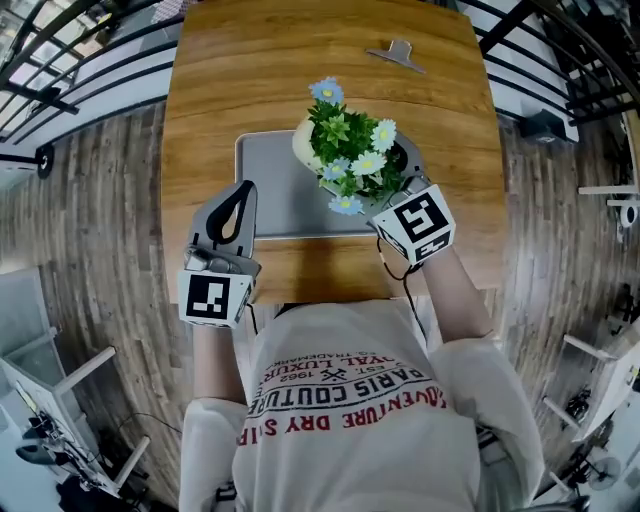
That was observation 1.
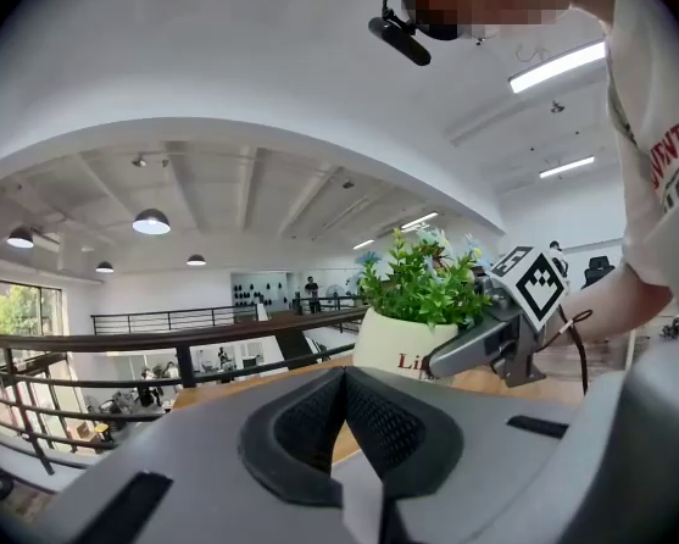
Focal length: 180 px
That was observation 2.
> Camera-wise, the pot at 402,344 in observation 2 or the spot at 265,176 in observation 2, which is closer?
Pretty sure it's the pot at 402,344 in observation 2.
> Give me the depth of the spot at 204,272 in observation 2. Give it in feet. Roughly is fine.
The camera is 17 feet from the spot at 204,272 in observation 2.
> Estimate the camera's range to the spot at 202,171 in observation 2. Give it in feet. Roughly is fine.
That's 9 feet.
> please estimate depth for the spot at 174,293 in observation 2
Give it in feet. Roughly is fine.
Somewhere near 15 feet.
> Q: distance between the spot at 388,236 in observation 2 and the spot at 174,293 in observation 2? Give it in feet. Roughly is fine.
About 22 feet.
